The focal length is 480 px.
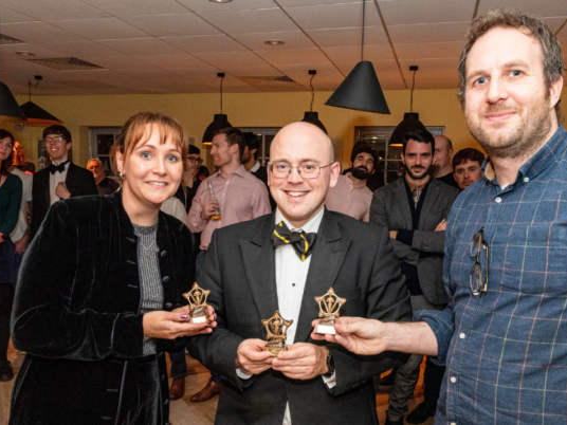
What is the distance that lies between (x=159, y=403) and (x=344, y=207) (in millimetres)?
2507

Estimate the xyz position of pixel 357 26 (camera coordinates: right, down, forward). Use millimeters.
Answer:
(708, -1789, 4680)

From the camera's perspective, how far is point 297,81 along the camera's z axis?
785 centimetres

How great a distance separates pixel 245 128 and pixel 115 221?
780cm

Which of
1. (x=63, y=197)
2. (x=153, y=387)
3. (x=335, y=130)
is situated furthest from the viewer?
(x=335, y=130)

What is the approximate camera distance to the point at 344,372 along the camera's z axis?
145cm

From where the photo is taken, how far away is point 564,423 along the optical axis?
1156 mm

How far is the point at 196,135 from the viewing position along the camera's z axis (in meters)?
9.57

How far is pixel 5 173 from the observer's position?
3.82 metres

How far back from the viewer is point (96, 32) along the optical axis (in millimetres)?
5077

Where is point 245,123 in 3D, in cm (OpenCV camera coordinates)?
(-72, -171, 926)

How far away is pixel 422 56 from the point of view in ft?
19.3

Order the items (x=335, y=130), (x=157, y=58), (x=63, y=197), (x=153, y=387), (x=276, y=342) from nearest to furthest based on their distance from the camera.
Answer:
1. (x=276, y=342)
2. (x=153, y=387)
3. (x=63, y=197)
4. (x=157, y=58)
5. (x=335, y=130)

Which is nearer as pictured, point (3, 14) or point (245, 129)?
point (3, 14)

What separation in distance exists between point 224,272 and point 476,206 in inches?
31.9

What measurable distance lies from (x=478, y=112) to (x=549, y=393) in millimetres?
709

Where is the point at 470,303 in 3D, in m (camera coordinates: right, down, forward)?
(0.50, 0.25, 1.31)

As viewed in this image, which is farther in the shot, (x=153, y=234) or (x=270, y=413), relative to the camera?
(x=153, y=234)

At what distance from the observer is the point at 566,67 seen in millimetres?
6373

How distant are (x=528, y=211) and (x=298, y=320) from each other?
2.38ft

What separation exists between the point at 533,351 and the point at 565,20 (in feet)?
14.0

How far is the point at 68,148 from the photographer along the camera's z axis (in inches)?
167

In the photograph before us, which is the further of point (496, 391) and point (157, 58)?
point (157, 58)
